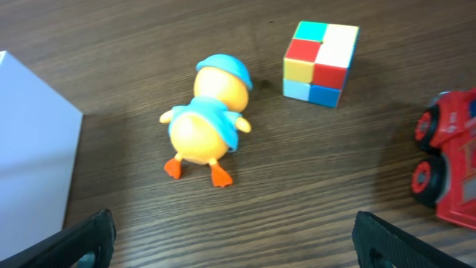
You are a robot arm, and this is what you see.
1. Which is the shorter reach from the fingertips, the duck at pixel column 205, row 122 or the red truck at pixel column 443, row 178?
The closer one is the duck.
